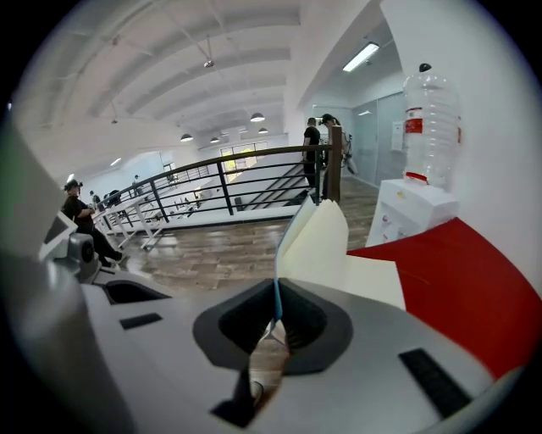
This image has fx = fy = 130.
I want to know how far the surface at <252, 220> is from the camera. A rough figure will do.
197 centimeters.
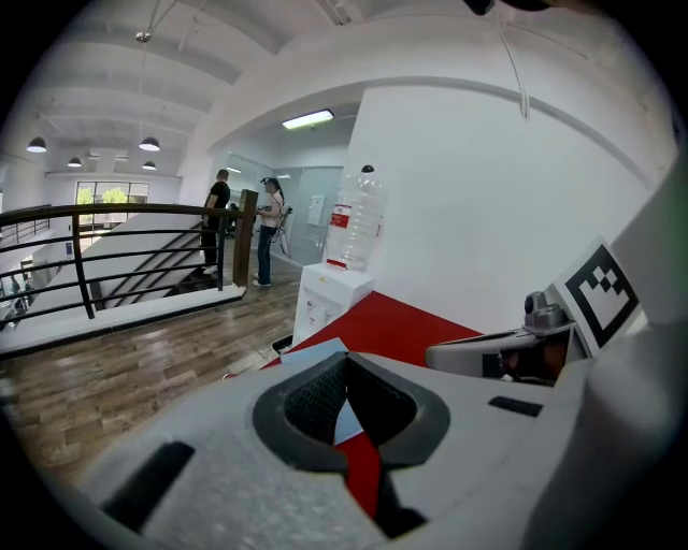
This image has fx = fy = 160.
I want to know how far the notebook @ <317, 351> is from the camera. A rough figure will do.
35 centimeters.
